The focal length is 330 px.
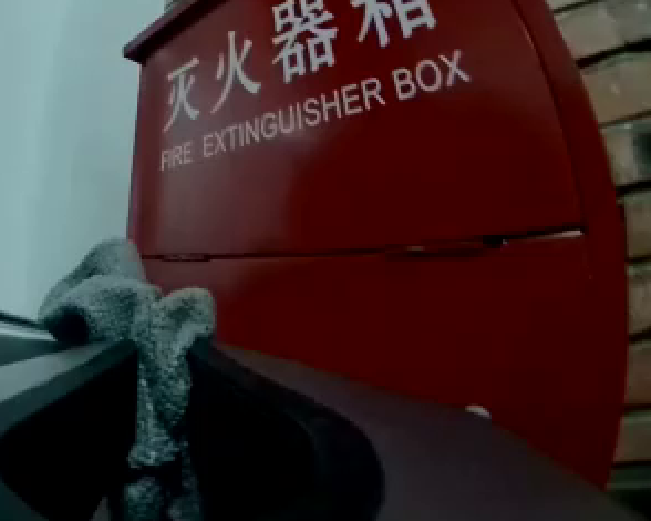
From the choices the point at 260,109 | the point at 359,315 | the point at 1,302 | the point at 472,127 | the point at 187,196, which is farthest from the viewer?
the point at 1,302

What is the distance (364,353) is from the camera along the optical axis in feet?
0.60

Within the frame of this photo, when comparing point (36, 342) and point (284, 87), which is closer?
point (36, 342)

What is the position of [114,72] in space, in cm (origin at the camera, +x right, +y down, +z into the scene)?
(-36.4, -34.4, 46.2)

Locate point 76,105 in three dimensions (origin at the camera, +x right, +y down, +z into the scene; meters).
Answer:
(-0.412, -0.262, 0.422)

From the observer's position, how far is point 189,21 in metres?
0.24

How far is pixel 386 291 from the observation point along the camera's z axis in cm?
18.0

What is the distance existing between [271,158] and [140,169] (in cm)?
14.8

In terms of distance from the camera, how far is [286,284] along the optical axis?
202 millimetres

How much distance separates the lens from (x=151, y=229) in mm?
257

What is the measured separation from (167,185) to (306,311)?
155 millimetres

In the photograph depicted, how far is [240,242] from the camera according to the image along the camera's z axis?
217mm

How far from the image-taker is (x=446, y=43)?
163mm

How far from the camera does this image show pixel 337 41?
187mm

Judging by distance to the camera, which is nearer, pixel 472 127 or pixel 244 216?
pixel 472 127

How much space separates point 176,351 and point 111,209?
0.48m

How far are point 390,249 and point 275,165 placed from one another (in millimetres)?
86
